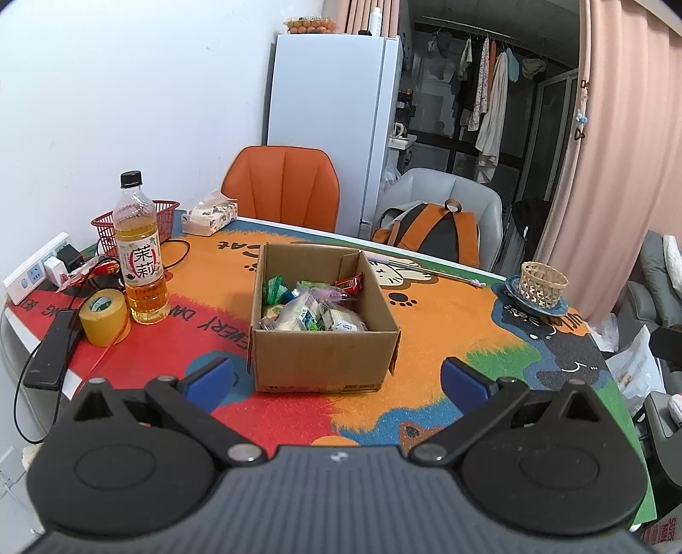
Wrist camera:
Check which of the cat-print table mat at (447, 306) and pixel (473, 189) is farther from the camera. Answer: Pixel (473, 189)
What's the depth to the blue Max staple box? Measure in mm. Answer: Blue Max staple box not visible
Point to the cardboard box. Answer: (324, 358)
